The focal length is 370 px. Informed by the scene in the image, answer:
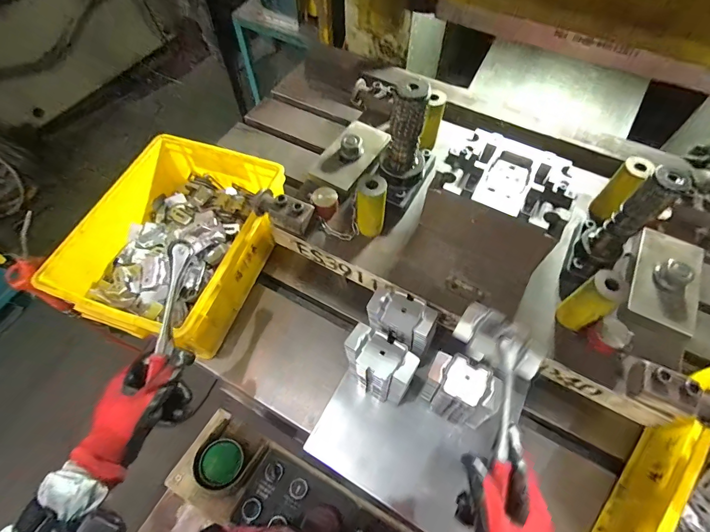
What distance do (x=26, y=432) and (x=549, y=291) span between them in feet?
7.115

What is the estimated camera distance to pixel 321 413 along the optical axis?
56.9 cm

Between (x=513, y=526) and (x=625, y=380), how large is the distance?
26.6cm

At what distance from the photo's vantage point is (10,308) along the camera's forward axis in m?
1.711

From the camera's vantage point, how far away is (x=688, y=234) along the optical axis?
59.6 cm

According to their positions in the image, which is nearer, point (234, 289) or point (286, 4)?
point (234, 289)

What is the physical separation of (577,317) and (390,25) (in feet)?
1.302

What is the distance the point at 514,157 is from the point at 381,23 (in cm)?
30.0

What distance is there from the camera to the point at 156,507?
1.248 m

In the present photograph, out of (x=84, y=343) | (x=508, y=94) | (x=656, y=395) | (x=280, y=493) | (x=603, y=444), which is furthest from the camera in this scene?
(x=84, y=343)

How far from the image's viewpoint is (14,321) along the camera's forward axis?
5.697 ft

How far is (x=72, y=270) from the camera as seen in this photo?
60.6 centimetres

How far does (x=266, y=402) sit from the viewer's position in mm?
572

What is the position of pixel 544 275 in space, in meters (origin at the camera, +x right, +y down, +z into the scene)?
(0.272, 0.013, 0.530)

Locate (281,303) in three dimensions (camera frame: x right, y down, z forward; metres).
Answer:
(-0.131, 0.067, 0.660)

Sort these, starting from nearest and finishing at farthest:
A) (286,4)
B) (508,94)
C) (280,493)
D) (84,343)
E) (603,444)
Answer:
(603,444) < (280,493) < (508,94) < (286,4) < (84,343)

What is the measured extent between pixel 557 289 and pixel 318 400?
15.38 inches

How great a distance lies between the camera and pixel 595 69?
3.679 feet

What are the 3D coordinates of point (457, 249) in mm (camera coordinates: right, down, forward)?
(153, -24, 551)

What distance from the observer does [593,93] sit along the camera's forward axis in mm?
1060

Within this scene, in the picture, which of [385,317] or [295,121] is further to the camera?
[295,121]

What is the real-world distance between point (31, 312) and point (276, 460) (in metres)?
1.799

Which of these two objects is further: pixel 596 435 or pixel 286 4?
pixel 286 4
